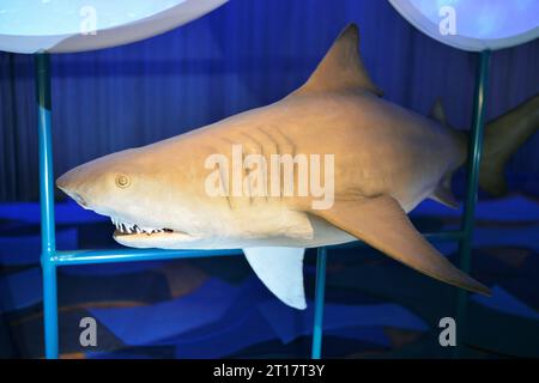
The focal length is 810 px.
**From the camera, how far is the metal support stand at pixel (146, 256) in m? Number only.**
2.64

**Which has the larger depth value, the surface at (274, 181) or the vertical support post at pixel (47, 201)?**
vertical support post at pixel (47, 201)

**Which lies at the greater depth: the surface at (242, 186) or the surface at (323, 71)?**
surface at (323, 71)

